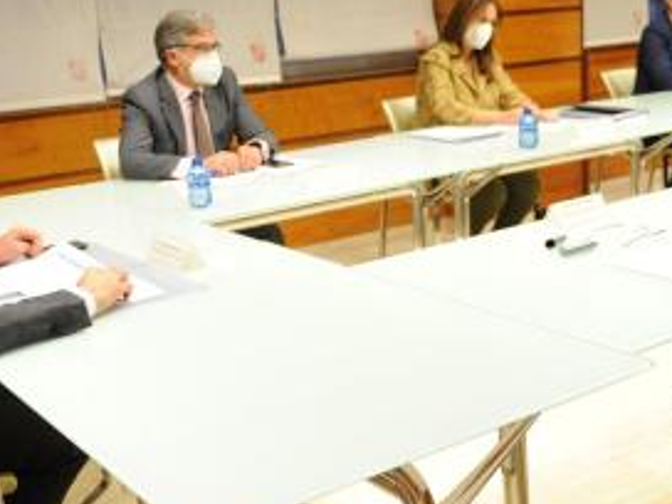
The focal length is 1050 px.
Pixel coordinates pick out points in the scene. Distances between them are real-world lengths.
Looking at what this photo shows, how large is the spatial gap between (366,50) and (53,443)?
4.08m

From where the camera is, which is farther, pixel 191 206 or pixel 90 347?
pixel 191 206

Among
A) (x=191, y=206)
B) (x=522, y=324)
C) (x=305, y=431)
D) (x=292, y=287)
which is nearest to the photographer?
(x=305, y=431)

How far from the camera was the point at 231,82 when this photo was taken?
3.88m

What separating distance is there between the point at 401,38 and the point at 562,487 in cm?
368

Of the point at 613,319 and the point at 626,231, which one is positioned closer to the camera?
the point at 613,319

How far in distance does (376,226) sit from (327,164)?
2296 millimetres

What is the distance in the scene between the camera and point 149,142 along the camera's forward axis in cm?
362

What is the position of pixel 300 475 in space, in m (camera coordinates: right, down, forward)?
(-0.04, 0.28, 1.34)

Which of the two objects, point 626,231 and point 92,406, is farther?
point 626,231

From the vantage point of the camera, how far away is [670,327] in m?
1.85

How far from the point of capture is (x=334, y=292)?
2.15 m

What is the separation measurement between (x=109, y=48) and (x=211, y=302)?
3272 millimetres

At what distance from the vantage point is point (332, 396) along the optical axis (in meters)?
1.59

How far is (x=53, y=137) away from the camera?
493 cm

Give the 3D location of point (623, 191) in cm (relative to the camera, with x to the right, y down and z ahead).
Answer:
(177, -37, 638)

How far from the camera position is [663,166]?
5.48 metres

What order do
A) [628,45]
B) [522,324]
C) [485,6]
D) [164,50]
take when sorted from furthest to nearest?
[628,45] > [485,6] > [164,50] > [522,324]

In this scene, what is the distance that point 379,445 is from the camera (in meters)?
1.41

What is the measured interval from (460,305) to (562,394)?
0.48 meters

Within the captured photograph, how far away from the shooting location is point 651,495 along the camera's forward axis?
2728 mm

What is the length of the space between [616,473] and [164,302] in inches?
56.2

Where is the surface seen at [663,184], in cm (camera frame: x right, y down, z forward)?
(180, -37, 567)
